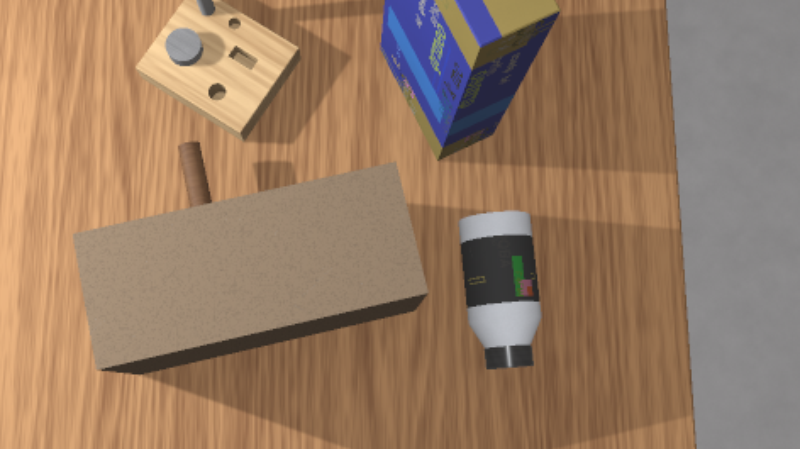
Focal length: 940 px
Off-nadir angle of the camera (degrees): 11°
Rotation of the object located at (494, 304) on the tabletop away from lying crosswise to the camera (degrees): 85°
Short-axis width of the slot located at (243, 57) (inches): 0.4 inches
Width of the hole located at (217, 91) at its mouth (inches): 0.5 inches
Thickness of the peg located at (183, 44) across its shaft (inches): 0.9 inches
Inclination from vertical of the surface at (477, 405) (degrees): 90°
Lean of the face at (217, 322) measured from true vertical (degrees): 90°
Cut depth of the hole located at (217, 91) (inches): 0.7 inches
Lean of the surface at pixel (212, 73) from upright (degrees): 90°
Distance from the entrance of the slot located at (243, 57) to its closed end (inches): 0.5 inches
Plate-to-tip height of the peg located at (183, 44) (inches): 0.4 inches
